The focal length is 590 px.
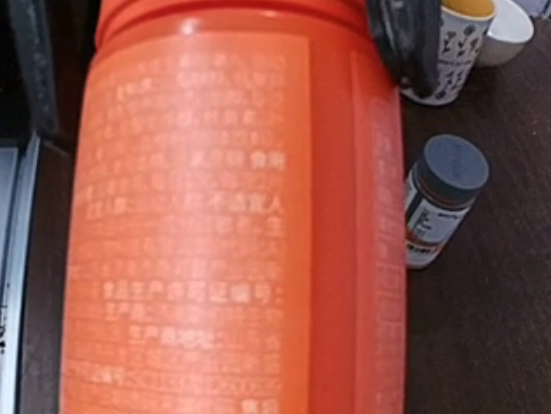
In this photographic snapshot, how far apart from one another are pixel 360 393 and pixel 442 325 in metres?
0.408

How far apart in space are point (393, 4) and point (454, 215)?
362 millimetres

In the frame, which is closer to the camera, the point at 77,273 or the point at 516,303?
the point at 77,273

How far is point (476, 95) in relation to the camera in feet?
2.094

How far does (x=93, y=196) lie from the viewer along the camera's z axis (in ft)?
0.247

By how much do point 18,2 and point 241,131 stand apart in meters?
0.058

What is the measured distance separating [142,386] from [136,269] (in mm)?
14

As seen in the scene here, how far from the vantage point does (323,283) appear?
6.9 cm

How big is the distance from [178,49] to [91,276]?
0.102 feet

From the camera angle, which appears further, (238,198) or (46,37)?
(46,37)

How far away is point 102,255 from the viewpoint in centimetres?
7.2

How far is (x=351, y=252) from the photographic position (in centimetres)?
7.2

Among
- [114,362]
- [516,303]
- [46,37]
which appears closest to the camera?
[114,362]

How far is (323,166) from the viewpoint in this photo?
0.234 ft

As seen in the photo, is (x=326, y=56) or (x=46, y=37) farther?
(x=46, y=37)

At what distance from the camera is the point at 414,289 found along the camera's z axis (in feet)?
1.538

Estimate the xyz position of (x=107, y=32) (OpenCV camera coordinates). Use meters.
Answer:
(-0.025, -0.026, 0.083)

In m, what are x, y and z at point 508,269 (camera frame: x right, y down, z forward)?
(0.206, 0.057, 0.497)

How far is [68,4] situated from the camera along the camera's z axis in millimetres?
101

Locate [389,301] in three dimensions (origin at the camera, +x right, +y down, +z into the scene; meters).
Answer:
(0.015, 0.012, 0.076)

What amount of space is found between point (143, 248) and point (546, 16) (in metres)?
0.952

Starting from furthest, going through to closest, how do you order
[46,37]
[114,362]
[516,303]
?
[516,303] > [46,37] > [114,362]

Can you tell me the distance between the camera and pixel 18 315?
39.1 cm
